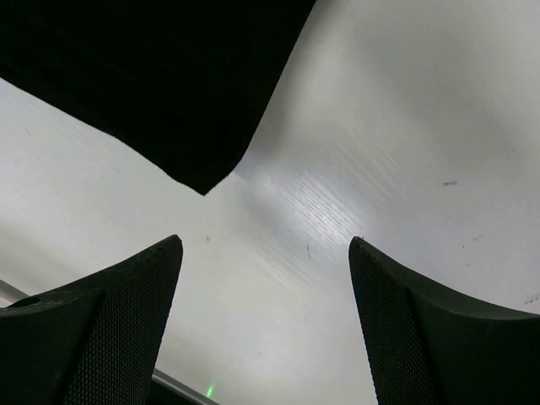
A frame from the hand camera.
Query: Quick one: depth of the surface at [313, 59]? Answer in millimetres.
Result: 161 millimetres or so.
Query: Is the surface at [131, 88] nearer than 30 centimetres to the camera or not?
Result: Yes
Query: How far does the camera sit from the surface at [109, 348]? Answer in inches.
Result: Its depth is about 3.4 inches.
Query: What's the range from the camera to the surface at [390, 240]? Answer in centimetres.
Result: Somewhere near 21.5 centimetres.
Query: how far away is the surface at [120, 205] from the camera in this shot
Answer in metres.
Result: Somewhere near 0.231 metres.
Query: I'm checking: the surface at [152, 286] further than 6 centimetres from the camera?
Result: Yes
